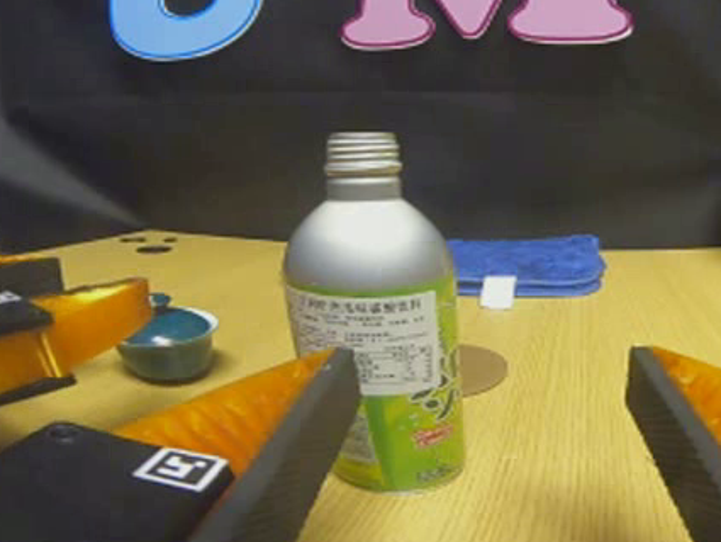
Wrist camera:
How much distance separates the camera from the bottle? (Use null if it's out of view.) 189 mm
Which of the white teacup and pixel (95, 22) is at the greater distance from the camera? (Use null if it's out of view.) null
What's the distance to pixel (217, 146) from the camera position? 758 mm
Find the teacup and give the pixel. (Use null if it's out of view.) (168, 342)
